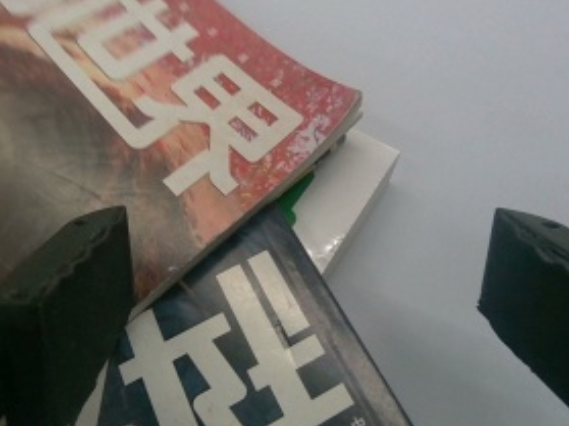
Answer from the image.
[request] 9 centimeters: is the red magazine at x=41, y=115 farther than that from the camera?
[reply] Yes.
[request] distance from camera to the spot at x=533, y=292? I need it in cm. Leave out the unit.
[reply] 7.8
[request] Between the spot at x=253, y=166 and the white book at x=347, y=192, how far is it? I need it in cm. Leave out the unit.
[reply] 2.9
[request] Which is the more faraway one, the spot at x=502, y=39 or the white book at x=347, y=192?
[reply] spot at x=502, y=39
